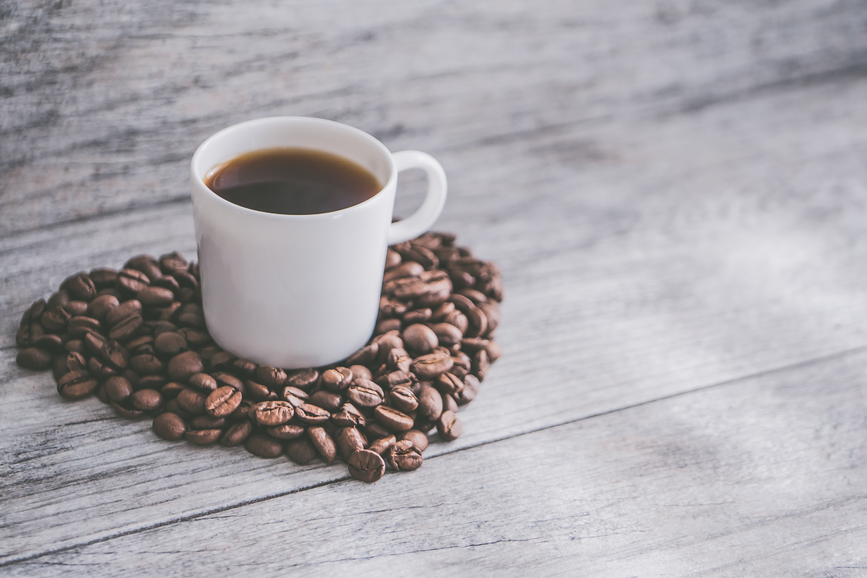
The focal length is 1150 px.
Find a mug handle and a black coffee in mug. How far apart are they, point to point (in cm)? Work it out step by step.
Mug handle: pixel (430, 198), depth ≈ 35.5 cm
Black coffee in mug: pixel (293, 181), depth ≈ 34.9 cm
Offset in the image plane ≈ 4.2 cm
Depth offset = 35.5 - 34.9 = 0.6 cm
Distance = √(offset in the image plane² + depth offset²) = √(4.2² + 0.6²) = 4.2 cm
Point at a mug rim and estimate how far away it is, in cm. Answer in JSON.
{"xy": [292, 119], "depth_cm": 35.4}
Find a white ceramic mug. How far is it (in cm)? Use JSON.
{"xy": [301, 253], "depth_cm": 32.1}
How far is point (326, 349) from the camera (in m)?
0.34
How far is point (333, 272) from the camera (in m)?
0.33
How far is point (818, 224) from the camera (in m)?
0.46
